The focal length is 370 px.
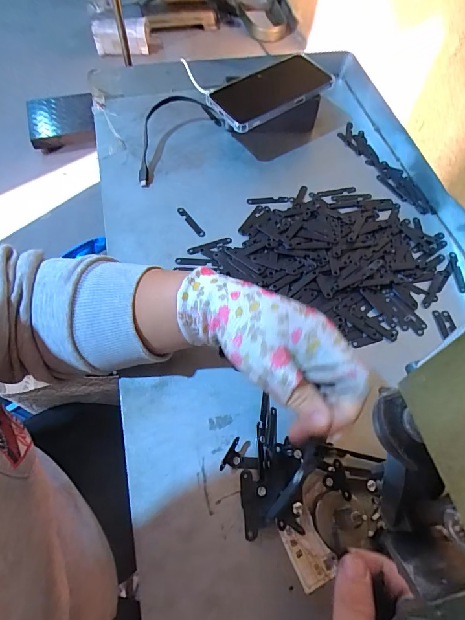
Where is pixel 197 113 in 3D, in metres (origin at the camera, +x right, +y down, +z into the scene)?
(-0.051, -0.281, 0.531)

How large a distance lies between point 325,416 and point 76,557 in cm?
28.9

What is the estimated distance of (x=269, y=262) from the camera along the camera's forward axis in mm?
404

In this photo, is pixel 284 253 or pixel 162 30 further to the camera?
pixel 162 30

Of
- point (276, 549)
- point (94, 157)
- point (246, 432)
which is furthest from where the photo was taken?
point (94, 157)

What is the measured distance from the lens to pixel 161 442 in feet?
1.014

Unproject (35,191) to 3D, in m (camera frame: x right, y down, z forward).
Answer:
(-0.871, -0.524, 1.645)

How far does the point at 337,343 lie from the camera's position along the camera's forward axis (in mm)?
241

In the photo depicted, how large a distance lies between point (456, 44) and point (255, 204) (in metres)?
1.243

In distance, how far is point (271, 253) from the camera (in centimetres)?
41.1

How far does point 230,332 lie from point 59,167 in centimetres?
163.9

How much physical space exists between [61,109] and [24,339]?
5.620 feet

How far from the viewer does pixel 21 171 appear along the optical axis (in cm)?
161.6

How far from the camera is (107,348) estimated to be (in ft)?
0.981

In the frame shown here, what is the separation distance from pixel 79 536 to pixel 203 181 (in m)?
0.418

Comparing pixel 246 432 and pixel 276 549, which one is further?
pixel 246 432

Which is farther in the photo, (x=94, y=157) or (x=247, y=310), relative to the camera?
(x=94, y=157)

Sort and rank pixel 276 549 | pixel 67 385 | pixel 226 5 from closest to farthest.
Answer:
1. pixel 276 549
2. pixel 67 385
3. pixel 226 5

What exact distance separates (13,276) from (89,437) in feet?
0.808

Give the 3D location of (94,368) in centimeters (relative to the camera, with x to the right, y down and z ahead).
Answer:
(-11.7, 5.0, 31.5)

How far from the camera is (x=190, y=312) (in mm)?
273

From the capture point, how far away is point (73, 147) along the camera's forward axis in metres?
1.625

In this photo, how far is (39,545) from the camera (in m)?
0.276
